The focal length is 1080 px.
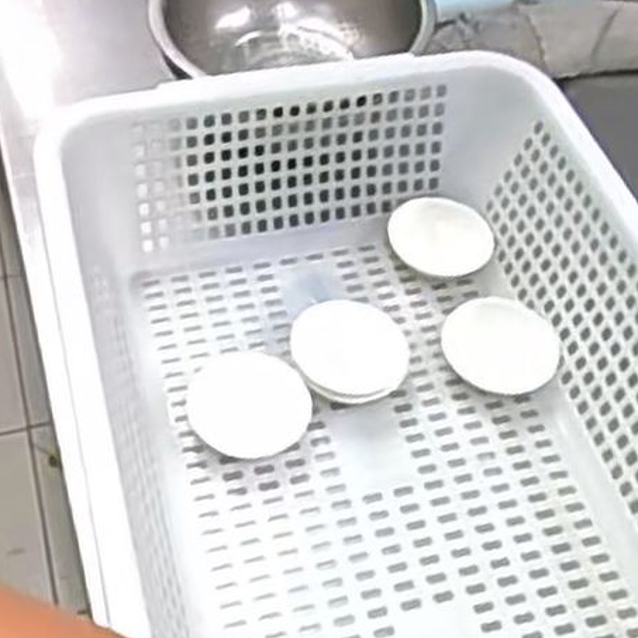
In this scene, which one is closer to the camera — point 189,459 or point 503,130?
point 189,459

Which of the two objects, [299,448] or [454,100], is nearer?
[299,448]

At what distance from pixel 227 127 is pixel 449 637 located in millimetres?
338

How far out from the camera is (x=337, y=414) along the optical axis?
0.671 metres

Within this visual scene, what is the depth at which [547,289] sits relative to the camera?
28.17 inches

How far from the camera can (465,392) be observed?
692 millimetres

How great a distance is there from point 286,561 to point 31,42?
504 mm

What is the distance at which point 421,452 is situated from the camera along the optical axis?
2.196 ft

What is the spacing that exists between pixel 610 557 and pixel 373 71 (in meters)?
0.333

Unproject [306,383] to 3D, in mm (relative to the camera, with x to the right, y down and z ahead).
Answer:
(-8, 40, 677)

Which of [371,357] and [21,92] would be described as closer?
[371,357]

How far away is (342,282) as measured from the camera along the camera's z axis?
0.746 metres

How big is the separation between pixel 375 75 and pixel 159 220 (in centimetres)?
17.5

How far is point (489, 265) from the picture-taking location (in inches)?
29.25

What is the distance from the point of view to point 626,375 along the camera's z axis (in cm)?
66.7

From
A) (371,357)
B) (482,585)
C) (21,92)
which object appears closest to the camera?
(482,585)

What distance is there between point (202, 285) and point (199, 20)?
227 millimetres

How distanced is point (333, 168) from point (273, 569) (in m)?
0.276

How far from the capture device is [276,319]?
73.2 cm

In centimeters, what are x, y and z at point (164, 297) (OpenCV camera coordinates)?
(-10.5, -1.4, 72.9)

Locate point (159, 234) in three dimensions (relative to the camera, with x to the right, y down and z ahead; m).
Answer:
(-0.109, -0.057, 0.733)

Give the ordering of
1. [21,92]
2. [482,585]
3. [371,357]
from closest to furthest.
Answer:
[482,585] < [371,357] < [21,92]

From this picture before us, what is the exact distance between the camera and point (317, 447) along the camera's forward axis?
2.159ft
